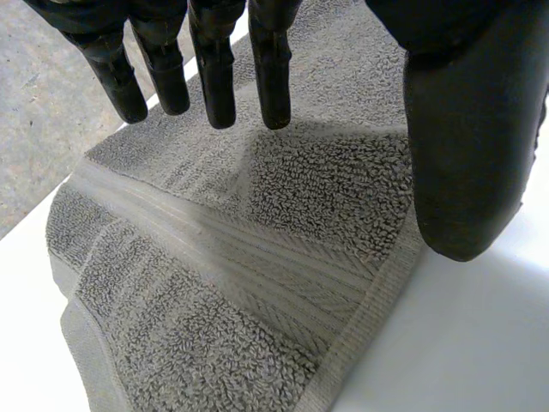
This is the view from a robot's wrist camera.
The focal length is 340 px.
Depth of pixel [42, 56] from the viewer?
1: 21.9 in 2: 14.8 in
1
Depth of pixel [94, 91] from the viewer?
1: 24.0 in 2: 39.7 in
1
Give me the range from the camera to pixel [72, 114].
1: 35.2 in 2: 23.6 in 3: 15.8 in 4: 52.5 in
2
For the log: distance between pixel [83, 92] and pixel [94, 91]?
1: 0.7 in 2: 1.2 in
1
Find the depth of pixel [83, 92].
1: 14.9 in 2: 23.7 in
2
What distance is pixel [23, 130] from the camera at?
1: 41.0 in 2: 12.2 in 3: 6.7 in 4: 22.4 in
4
